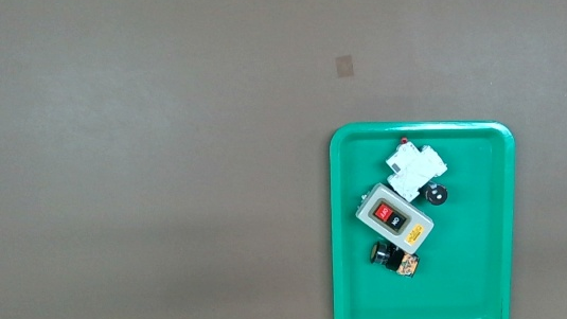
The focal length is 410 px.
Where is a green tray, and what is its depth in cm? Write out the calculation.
Position in the image: (456, 298)
Edge pixels: (332, 234), (511, 232)
Apparent span = sqrt((511 - 332)^2 + (234 - 232)^2) = 179 px
Physical span: about 26.2 cm
Distance = focal length * physical span / apparent span = 410 * 26.2 / 179 = 60.0 cm
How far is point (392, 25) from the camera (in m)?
0.584
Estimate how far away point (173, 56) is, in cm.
58.8
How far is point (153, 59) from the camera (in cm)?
58.9
